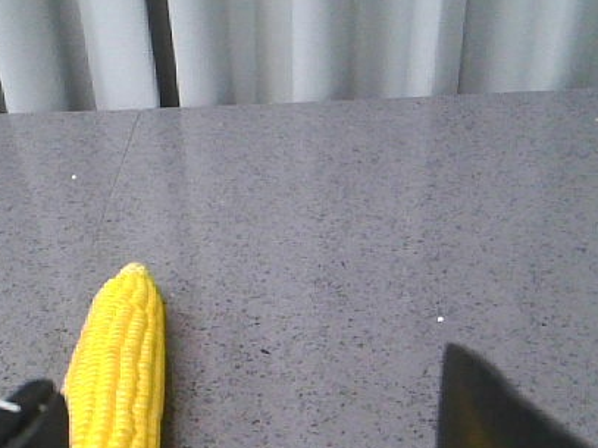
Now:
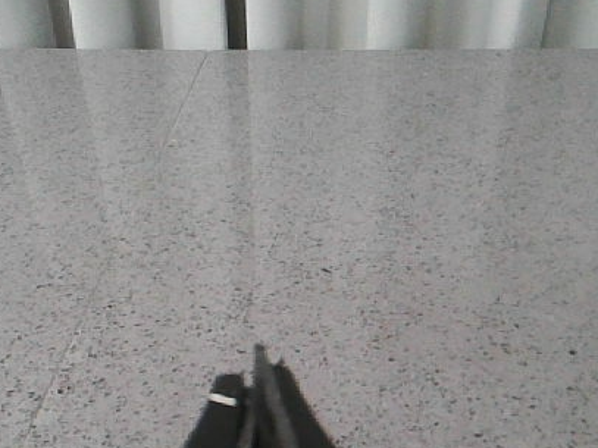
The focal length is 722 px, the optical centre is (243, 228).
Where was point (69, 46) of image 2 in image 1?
[1, 111]
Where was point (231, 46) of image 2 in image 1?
[163, 104]
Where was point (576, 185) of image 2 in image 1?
[493, 243]
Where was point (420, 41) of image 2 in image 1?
[345, 92]
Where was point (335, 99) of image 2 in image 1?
[266, 159]
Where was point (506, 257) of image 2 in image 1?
[431, 326]
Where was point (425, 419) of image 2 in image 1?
out of view
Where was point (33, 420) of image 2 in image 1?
out of view
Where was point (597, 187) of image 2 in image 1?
[511, 244]
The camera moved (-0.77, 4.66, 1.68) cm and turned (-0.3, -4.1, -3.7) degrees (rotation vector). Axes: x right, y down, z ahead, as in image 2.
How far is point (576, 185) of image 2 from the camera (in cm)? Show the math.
Same point in image 1: (493, 243)
Lens distortion: small
Without the rotation = (493, 243) rotated by (0.3, 4.1, 3.7) degrees = (551, 258)
Shift in y = 258 − 185 = 73 px
Pixels from centre = 258 − 228 = 30 px
Depth = (focal length × move down − pixels from centre × move ahead) / shift = (722 × 4.66 − 30 × 1.68) / 73 = (3364.52 − 50.4) / 73 = 3314.12 / 73 = 45.4 cm
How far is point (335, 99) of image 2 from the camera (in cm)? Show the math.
Same point in image 1: (266, 159)
Lens distortion: small
Without the rotation = (266, 159) rotated by (0.3, 4.1, 3.7) degrees = (322, 158)
Shift in y = 158 − 99 = 59 px
Pixels from centre = 158 − 228 = -70 px
Depth = (focal length × move down − pixels from centre × move ahead) / shift = (722 × 4.66 − (-70) × 1.68) / 59 = (3364.52 − (-117.6)) / 59 = 3482.12 / 59 = 59.0 cm
